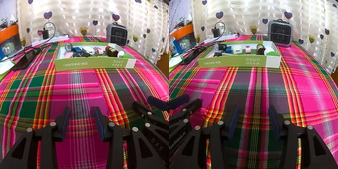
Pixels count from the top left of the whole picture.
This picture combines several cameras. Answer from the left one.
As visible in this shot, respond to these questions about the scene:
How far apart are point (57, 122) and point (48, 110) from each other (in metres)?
0.05

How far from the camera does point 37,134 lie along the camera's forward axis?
0.190 ft

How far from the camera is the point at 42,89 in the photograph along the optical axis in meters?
0.15

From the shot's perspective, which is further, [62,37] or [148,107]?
[62,37]

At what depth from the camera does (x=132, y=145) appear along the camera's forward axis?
45 mm

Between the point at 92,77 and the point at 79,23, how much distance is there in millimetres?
517

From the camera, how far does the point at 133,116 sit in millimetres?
116

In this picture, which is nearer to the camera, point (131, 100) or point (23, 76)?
point (131, 100)

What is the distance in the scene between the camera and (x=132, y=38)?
0.56 metres

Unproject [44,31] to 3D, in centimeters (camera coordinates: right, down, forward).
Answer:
(-25.3, -34.5, 38.7)

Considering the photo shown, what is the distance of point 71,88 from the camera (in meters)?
0.16

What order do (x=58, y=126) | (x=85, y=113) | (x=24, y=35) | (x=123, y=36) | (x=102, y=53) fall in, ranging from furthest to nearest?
1. (x=24, y=35)
2. (x=123, y=36)
3. (x=102, y=53)
4. (x=85, y=113)
5. (x=58, y=126)

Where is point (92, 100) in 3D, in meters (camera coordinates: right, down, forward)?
(0.015, 0.028, 0.140)

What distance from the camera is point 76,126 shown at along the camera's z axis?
0.348ft

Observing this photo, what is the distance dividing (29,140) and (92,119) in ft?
0.31

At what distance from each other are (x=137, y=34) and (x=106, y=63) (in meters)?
0.68

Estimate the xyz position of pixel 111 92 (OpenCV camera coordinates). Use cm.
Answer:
(5.5, 1.5, 15.5)

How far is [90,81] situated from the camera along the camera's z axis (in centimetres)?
17.6

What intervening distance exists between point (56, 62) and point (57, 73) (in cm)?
3.0

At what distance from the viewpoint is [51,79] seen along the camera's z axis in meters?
0.18

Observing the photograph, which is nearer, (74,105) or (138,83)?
(74,105)

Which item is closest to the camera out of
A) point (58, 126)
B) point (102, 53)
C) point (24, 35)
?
point (58, 126)

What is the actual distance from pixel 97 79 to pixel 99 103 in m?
0.06
